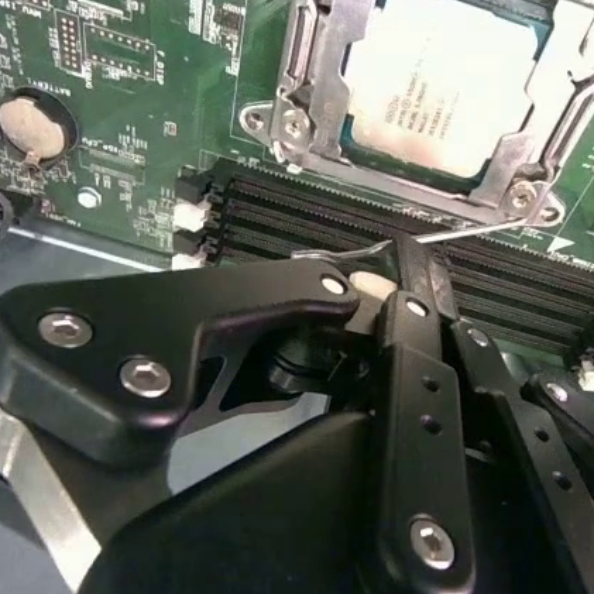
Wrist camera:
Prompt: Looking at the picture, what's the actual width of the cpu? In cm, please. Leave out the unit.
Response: 4.5

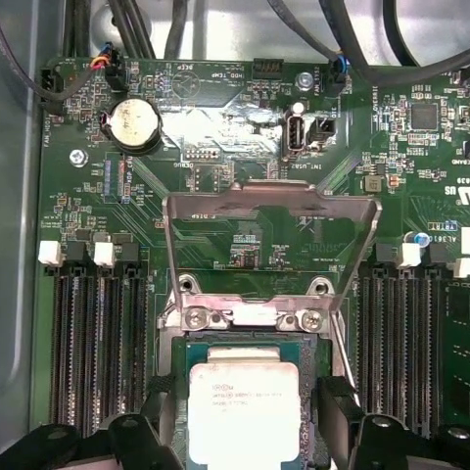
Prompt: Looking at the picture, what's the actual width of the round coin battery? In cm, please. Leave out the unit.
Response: 2.4

